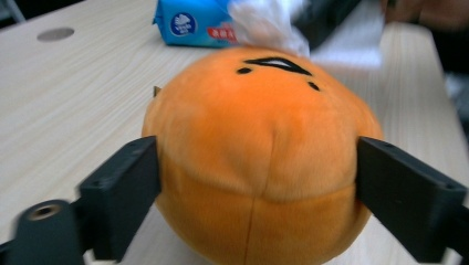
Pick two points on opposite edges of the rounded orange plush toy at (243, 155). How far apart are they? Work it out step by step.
True span ~ 7.1 cm
Opposite edges: (158, 155), (356, 155)
Span in pixels = 356 - 158 = 198 px
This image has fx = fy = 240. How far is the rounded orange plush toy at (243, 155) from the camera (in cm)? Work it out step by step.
Depth = focal length * true span / span in pixels = 240 * 7.1 / 198 = 8.6 cm
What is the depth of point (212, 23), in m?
0.297
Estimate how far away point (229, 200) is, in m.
0.076
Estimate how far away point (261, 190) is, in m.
0.074
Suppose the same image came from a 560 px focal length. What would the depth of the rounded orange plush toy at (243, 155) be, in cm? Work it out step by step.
Depth = focal length * true span / span in pixels = 560 * 7.1 / 198 = 20.1 cm
